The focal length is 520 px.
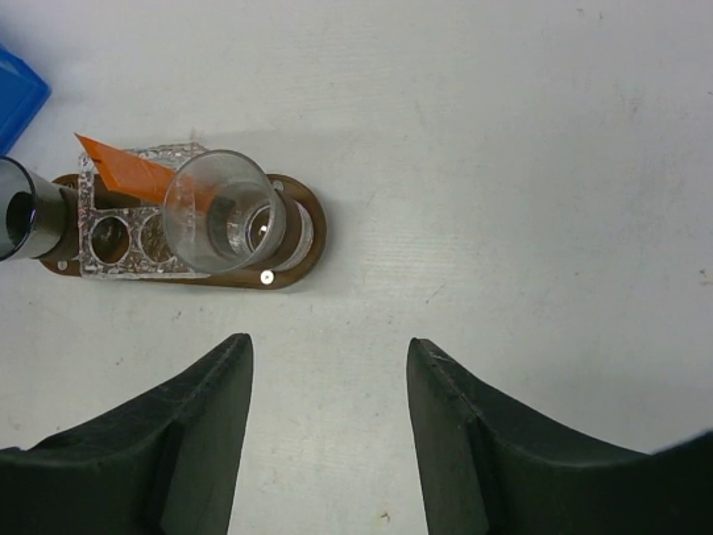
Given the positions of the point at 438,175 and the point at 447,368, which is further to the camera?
the point at 438,175

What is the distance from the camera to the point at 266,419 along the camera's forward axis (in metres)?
0.463

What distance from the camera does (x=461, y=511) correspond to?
86mm

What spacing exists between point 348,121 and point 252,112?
9.5 cm

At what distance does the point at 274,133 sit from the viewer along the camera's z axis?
0.481 meters

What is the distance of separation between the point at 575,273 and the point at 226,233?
278 mm

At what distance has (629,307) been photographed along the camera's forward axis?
0.404 metres

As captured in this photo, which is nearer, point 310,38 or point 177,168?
point 177,168

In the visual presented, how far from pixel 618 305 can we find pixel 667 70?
185 mm

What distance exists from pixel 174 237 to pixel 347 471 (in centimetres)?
24.6

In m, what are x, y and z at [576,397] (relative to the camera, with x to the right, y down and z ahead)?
(0.171, 0.102, 0.407)

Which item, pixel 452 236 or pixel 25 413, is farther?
pixel 25 413

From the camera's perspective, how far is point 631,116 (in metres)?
0.414

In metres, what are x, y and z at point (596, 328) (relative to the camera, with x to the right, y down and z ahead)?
(0.186, 0.048, 0.408)

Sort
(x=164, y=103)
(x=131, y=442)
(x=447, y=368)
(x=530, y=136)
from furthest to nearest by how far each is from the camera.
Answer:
(x=164, y=103) → (x=530, y=136) → (x=447, y=368) → (x=131, y=442)

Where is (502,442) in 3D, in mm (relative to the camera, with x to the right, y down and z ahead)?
(20, 25, 73)

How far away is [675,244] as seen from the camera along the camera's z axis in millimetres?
400

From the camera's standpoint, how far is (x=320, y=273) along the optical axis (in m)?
0.461

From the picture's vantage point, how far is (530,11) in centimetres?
43.7

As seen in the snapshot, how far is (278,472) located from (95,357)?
0.220m

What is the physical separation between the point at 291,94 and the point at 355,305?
0.203 m

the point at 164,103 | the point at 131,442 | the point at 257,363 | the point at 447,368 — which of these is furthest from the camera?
the point at 164,103

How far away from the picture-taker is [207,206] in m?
0.385
